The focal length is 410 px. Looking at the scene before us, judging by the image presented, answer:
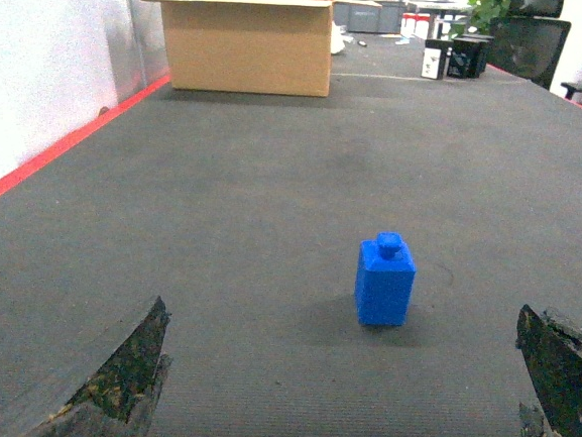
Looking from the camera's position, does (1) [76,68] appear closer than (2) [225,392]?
No

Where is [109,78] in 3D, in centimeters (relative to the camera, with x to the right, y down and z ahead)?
(-45.0, -34.9, 103.8)

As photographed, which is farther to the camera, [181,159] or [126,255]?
[181,159]

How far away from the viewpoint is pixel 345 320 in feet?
1.31

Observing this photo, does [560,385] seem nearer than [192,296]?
Yes

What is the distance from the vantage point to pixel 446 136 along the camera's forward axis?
91.1cm

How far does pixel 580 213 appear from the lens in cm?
60.7

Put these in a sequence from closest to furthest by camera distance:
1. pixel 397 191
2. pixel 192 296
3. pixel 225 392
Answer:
pixel 225 392, pixel 192 296, pixel 397 191

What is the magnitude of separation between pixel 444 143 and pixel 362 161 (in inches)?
8.93

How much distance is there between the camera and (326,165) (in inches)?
29.53

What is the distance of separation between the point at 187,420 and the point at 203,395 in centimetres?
2.3

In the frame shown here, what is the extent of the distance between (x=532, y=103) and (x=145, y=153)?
1123 mm

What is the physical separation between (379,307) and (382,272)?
0.137 feet

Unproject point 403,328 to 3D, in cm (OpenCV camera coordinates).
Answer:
(11.0, 10.8, 39.2)

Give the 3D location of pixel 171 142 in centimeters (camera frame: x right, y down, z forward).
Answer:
(-23.9, -15.2, 83.6)

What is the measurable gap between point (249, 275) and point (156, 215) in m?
0.20

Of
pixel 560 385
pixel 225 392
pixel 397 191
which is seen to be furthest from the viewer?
pixel 397 191

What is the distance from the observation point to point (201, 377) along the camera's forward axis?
34.7 cm

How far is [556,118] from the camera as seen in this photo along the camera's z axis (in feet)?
3.51

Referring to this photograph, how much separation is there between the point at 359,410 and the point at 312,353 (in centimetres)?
6.5

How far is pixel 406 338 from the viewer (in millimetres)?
381

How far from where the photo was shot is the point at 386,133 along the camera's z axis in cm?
92.0

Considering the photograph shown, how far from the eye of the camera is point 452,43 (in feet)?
4.83
